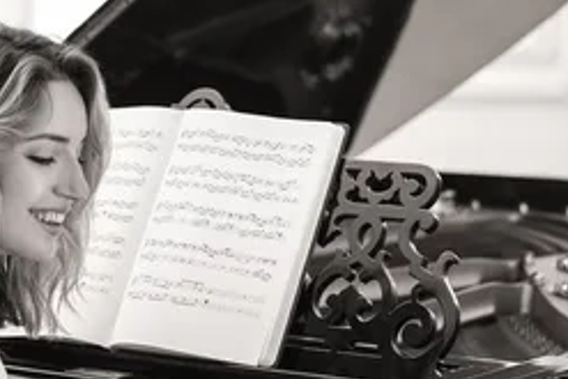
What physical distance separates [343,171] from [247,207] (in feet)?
0.46

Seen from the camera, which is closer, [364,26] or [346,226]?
[346,226]

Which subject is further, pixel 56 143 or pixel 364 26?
pixel 364 26

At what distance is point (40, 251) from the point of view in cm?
387

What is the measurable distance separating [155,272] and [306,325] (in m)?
0.29

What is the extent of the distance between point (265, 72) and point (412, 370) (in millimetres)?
2119

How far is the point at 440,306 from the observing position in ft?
13.1

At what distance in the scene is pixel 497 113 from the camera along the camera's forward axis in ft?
44.8

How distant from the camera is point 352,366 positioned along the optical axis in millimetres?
4165

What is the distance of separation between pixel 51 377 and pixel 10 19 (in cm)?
983

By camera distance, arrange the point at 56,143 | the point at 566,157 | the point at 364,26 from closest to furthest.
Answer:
the point at 56,143 < the point at 364,26 < the point at 566,157

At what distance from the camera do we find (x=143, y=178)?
459 cm

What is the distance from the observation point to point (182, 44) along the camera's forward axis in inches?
226

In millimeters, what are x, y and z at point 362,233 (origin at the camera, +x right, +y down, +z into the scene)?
(99, 55, 4254)

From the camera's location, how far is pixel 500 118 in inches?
537

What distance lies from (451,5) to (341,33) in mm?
295

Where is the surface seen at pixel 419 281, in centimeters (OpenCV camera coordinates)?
(16, 11, 401)

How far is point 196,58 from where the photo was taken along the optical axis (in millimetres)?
5812

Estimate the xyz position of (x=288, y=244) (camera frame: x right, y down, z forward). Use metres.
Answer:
(0.01, 0.07, 4.20)

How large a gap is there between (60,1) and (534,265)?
768 cm

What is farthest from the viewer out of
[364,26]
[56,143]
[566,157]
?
[566,157]

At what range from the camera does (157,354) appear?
4.37 metres
